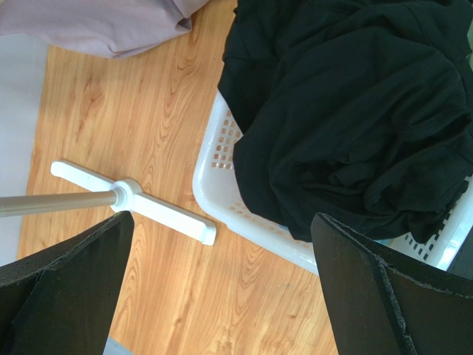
Imagine the robot picked up the black garment at pixel <355, 111> and placed it at the white basket at pixel <215, 148>. Would it have moved the object closer to the camera or farther from the camera? -> Farther.
Relative to the white basket at pixel <215, 148>, tell me if the black garment at pixel <355, 111> is right or left in the image. -> Right.
